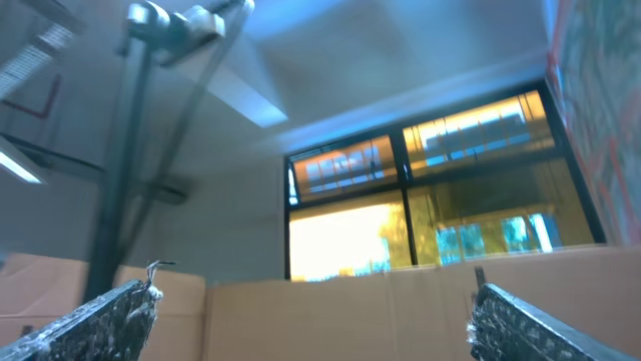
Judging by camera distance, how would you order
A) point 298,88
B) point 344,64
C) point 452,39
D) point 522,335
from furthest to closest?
point 298,88, point 344,64, point 452,39, point 522,335

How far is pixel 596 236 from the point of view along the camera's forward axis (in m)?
2.27

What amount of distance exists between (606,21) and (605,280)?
1178 millimetres

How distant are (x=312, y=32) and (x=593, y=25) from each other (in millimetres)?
1952

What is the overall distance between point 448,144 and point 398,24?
48.27 inches

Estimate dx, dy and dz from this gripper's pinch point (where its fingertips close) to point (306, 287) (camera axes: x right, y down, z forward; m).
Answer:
(-0.035, 0.319, 0.964)

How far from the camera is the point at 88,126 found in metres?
3.70

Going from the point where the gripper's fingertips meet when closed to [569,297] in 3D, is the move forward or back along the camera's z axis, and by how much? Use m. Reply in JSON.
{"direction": "forward", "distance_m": 0.619}

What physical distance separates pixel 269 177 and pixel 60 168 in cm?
226.7

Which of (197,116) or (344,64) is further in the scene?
(197,116)

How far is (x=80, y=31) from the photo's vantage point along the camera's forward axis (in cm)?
279.7

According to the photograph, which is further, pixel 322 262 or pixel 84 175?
pixel 84 175

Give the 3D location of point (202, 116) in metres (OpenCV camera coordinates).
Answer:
(-1.342, -0.721, 3.792)

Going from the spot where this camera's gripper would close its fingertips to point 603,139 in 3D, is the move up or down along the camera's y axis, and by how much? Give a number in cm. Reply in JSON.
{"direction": "up", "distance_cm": 22.0}

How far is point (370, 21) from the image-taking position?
264.3 cm

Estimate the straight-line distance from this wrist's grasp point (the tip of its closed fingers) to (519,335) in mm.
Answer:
51

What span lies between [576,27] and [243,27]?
2.37 metres

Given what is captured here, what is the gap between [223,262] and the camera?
383.8 cm

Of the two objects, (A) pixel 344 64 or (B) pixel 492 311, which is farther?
(A) pixel 344 64

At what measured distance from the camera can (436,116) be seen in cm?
325.5

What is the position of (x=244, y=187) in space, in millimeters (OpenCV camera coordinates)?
(-914, 105, 4088)

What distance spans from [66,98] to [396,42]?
11.072 feet

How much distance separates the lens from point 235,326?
1150 millimetres

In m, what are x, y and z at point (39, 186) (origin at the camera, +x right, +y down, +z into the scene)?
(-2.974, 0.079, 3.441)

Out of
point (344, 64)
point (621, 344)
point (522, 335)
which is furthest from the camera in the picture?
point (344, 64)

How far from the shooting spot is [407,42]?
2.71 meters

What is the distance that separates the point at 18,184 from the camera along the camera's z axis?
3.30m
